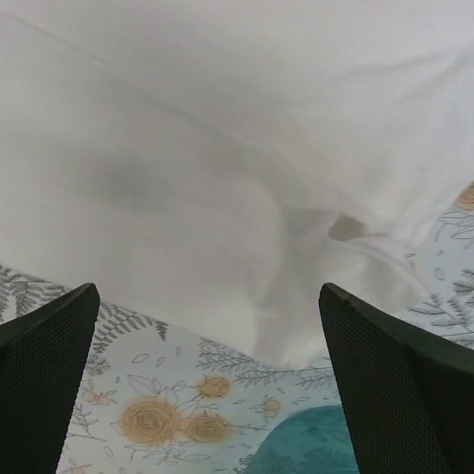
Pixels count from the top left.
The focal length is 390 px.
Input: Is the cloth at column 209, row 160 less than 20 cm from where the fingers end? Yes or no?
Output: Yes.
